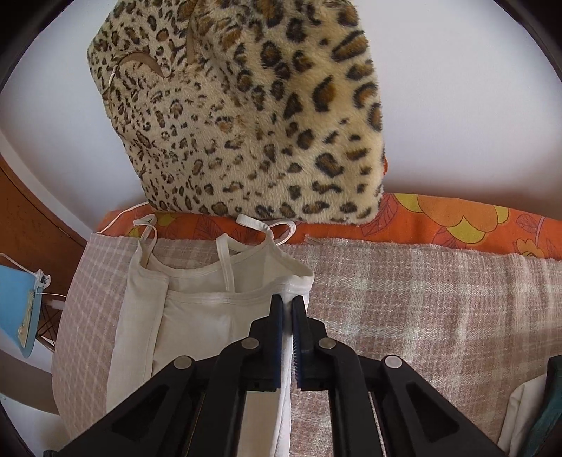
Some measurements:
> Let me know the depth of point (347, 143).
In this image, the depth of point (347, 143) is roughly 15.0 cm.
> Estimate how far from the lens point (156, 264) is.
Looking through the camera, point (156, 264) is about 26.1 cm away.
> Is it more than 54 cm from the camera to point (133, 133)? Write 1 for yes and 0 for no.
0
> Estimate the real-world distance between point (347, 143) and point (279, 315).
distance from point (347, 143) to point (279, 315) is roughly 13.4 cm
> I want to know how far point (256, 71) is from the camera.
Point (256, 71) is at a depth of 12.9 cm.
